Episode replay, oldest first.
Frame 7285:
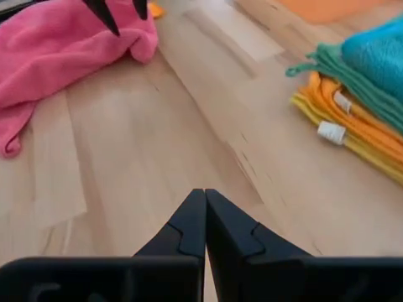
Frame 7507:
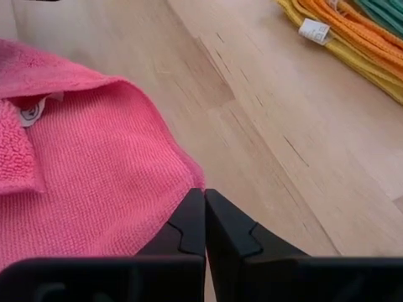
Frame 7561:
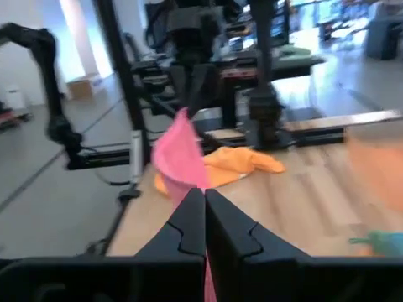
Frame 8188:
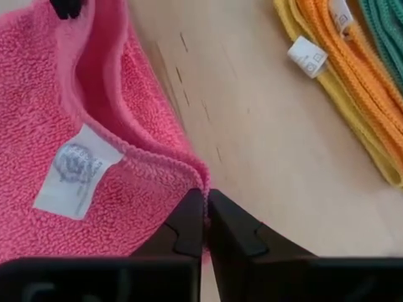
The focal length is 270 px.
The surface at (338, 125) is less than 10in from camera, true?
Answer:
yes
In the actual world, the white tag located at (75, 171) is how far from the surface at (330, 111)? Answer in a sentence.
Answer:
Between the white tag located at (75, 171) and the surface at (330, 111), the distance is 6.0in.
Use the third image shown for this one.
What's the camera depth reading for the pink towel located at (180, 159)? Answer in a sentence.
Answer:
Measured from the camera, the pink towel located at (180, 159) is 6.2in away.
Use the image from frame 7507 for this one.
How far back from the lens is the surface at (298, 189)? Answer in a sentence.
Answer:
Relative to the camera, the surface at (298, 189) sits at a depth of 6.6in.
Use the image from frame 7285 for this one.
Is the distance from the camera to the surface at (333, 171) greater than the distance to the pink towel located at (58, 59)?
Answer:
no
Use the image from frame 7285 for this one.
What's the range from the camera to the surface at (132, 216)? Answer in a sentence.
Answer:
The surface at (132, 216) sits 8.9in from the camera.
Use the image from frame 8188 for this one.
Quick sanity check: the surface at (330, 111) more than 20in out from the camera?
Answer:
no
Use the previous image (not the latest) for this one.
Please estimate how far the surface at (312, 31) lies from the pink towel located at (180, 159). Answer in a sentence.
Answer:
Taking depth into account, the surface at (312, 31) and the pink towel located at (180, 159) are 209.6in apart.
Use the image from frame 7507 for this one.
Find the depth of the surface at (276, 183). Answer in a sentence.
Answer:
Seen from the camera, the surface at (276, 183) lies at a depth of 6.6in.
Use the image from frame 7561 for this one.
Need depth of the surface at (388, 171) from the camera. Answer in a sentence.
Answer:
Looking through the camera, the surface at (388, 171) is about 24.4in away.
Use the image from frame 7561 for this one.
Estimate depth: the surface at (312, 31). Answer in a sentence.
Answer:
The camera sees the surface at (312, 31) at a depth of 185.7in.
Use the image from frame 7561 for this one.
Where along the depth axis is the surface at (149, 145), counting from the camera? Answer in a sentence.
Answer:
Looking through the camera, the surface at (149, 145) is about 31.4in away.
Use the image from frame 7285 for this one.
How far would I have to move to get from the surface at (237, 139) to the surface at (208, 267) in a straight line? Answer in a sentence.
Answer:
The 3D distance between the surface at (237, 139) and the surface at (208, 267) comes to 4.9in.
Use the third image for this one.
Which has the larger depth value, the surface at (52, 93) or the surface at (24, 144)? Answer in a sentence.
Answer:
Of the surface at (52, 93) and the surface at (24, 144), the more remote from the camera is the surface at (24, 144).
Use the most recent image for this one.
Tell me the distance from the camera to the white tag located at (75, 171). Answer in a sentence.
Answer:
The distance from the camera to the white tag located at (75, 171) is 4.5in.
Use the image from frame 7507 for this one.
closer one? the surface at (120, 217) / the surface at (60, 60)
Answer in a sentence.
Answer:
Between the surface at (120, 217) and the surface at (60, 60), the lens is nearest to the surface at (120, 217).
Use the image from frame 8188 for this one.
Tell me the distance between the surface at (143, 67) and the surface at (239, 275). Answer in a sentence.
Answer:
The distance separating the surface at (143, 67) and the surface at (239, 275) is roughly 5.0in.
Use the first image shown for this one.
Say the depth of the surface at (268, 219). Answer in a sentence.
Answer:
The surface at (268, 219) appears at a camera distance of 8.5in.
